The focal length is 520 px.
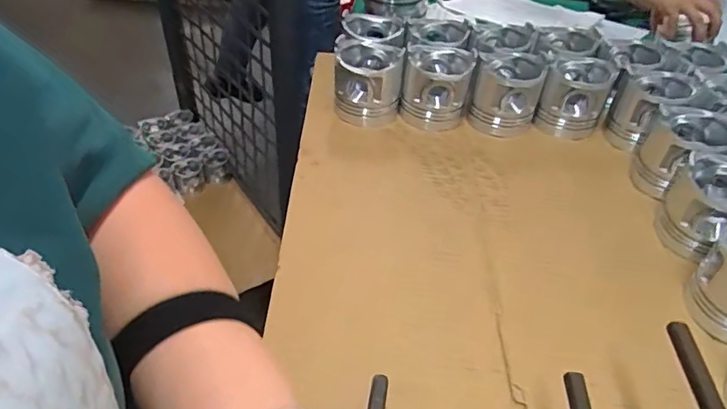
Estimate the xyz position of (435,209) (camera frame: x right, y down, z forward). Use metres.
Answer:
(0.078, 0.005, 0.566)

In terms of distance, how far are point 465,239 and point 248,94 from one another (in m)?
1.000

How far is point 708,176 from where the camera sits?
0.541 meters

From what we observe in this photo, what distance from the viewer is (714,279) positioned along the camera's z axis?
45.7cm

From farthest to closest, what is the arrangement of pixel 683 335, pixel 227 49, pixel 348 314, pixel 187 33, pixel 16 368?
pixel 187 33 → pixel 227 49 → pixel 348 314 → pixel 683 335 → pixel 16 368

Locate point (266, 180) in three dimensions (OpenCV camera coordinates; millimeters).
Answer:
(-290, -71, 1559)

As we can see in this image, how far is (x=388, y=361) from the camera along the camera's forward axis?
16.54 inches

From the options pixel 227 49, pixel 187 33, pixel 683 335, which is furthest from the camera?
pixel 187 33

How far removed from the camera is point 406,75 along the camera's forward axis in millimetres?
652

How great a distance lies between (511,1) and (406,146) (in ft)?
2.675

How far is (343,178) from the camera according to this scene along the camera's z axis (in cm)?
60.2

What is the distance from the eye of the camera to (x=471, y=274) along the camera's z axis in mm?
500

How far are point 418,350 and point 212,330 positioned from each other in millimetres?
211

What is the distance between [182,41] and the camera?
162.2 centimetres

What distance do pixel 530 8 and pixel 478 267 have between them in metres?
0.953

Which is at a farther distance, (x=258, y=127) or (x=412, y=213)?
(x=258, y=127)

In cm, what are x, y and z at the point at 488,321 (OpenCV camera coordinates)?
(10.9, 10.3, 45.6)

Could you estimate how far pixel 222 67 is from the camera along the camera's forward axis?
146.0cm

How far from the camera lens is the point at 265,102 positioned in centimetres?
131.7

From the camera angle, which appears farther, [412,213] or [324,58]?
[324,58]

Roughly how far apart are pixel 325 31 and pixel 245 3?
0.192 m

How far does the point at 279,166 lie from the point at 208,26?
17.20 inches

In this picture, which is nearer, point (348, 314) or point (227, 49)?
point (348, 314)
